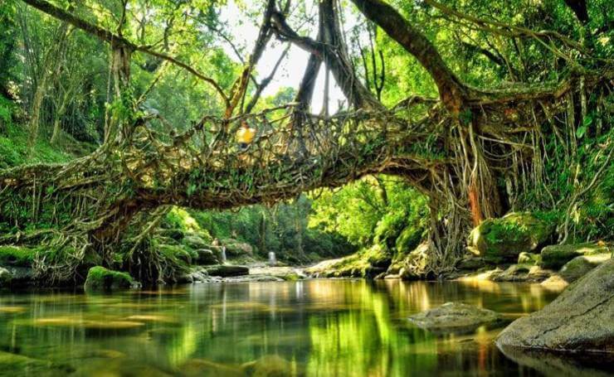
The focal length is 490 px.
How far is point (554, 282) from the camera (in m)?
5.832
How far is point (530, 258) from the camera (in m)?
7.617
